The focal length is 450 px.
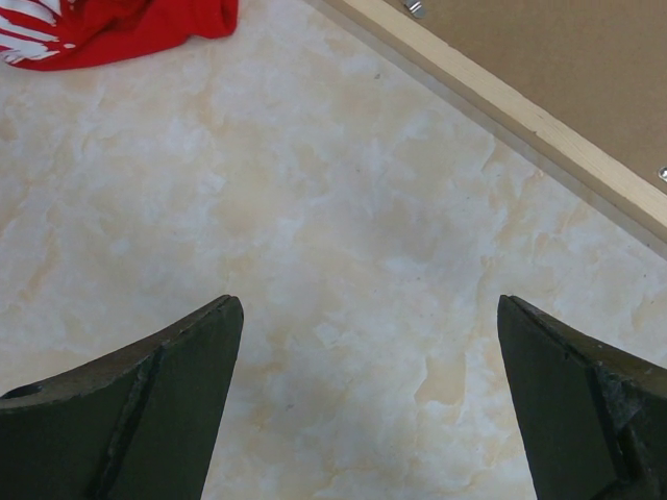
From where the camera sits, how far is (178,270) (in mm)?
323

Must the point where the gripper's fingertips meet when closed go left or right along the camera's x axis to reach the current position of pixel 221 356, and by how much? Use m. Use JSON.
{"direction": "left", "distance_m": 0.044}

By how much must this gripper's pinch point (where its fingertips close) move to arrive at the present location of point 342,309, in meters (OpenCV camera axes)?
(-0.005, 0.020, 0.145)

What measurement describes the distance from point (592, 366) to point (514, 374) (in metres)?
0.047

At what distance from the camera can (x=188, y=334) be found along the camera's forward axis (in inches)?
4.38

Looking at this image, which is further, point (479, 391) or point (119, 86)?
point (119, 86)

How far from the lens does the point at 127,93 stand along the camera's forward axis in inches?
13.36

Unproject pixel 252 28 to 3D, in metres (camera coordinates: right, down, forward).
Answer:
(-0.056, -0.155, 0.318)

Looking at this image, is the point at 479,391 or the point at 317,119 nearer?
the point at 479,391

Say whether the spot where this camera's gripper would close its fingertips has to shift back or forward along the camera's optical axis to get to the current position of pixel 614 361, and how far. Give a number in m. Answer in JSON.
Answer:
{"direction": "back", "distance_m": 0.062}

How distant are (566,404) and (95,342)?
32.9cm

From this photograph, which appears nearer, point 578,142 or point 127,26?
point 578,142

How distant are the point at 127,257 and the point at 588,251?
1.013 ft

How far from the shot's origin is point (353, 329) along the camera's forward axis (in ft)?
0.955

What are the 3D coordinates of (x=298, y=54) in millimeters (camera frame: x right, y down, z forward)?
(-23, -134, 310)

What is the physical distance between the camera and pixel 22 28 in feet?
1.002

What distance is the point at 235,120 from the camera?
31.8cm

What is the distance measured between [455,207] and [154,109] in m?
0.225

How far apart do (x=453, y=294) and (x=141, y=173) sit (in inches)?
9.26

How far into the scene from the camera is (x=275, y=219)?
0.307m

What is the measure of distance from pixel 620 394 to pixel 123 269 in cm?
32.7

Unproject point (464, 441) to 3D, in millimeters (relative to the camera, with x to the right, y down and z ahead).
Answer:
(81, 118, 271)

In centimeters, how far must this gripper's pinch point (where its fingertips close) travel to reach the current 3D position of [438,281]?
14.2

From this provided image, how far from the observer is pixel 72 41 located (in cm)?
32.2

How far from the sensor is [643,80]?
24.7cm
